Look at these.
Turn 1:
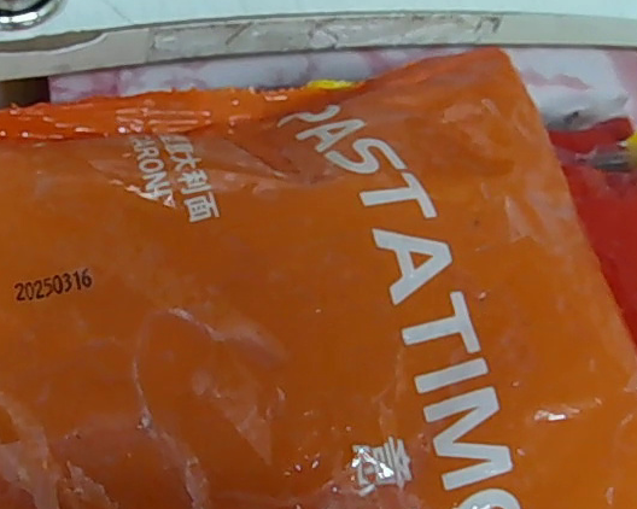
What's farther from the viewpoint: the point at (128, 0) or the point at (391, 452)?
The point at (128, 0), it's more distant.

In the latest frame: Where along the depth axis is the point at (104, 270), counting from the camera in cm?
It's 16.0 centimeters away.

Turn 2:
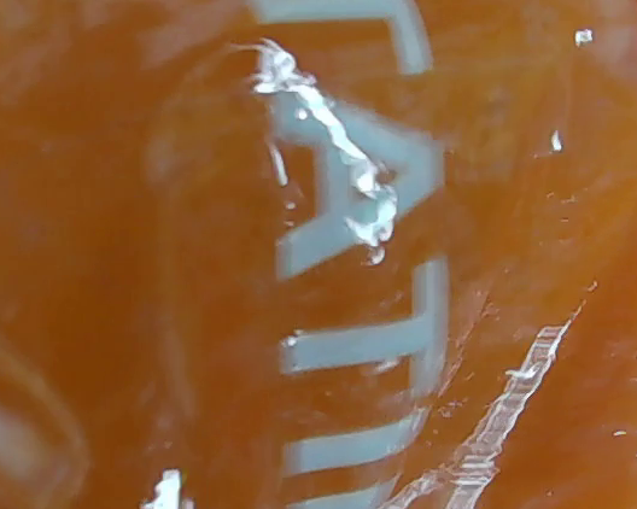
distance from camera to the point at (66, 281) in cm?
Estimated at 7.4 centimeters.

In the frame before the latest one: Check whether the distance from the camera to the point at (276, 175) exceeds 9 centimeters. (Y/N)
Y

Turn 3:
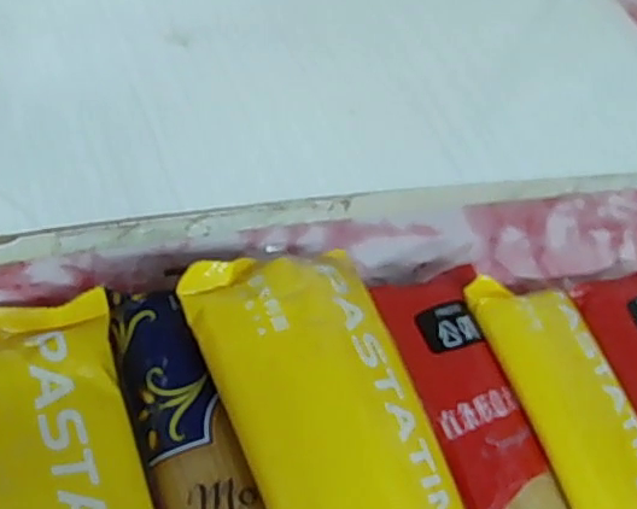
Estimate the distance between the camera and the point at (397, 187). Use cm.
33.2 centimeters, roughly.

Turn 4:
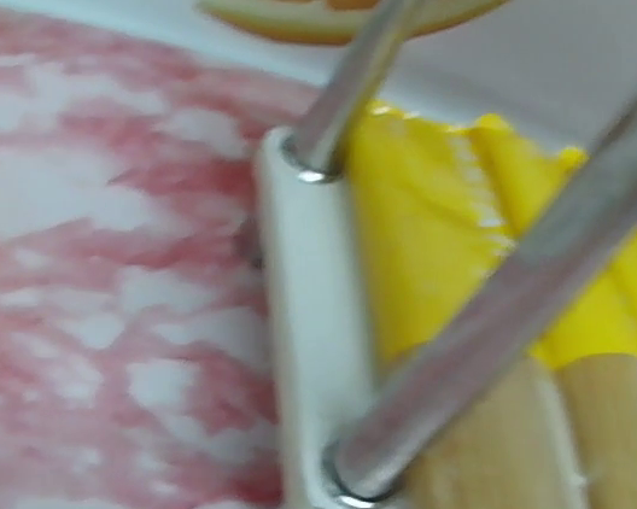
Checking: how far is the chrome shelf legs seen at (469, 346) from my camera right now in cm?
That's 20.5 centimeters.

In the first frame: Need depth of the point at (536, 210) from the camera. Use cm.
The point at (536, 210) sits about 18.6 centimeters away.

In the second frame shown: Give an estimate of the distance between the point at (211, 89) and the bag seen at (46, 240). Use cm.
Straight line: 2.1 centimeters.

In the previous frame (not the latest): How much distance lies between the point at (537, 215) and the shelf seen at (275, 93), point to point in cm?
My estimate is 20.2 centimeters.

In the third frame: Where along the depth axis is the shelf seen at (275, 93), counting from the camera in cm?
It's roughly 33.5 centimeters from the lens.

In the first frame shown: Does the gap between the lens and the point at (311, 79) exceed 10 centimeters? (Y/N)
Y

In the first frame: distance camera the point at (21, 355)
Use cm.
It's 15.1 centimeters away.

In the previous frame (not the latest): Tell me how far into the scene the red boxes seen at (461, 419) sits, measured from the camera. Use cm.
About 32.4 centimeters from the camera.

